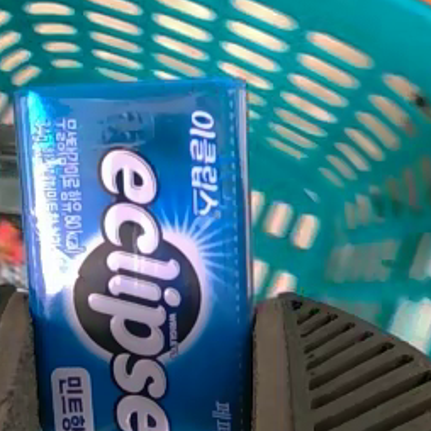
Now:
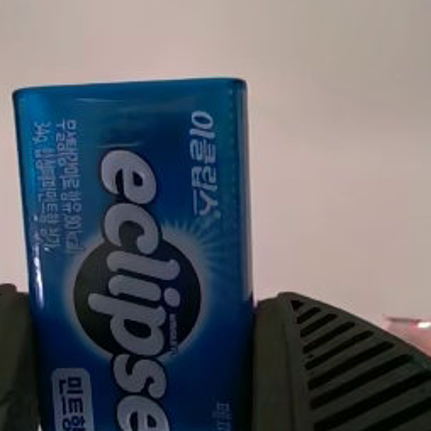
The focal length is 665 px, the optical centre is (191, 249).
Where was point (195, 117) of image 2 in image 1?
moved
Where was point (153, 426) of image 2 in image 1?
moved
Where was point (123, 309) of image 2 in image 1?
moved
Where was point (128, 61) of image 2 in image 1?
out of view
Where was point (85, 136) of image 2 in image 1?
moved
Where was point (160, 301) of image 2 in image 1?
moved
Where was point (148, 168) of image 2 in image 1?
moved
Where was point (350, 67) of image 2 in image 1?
out of view
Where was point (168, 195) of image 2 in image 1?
moved
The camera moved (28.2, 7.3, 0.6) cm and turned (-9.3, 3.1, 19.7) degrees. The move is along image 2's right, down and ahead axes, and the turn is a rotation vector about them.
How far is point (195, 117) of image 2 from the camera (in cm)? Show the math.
Same point in image 1: it moved, so can't triangulate
Depth by eye ≈ 10.9 cm
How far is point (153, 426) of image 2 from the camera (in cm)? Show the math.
Same point in image 1: it moved, so can't triangulate
Depth by eye ≈ 11.4 cm
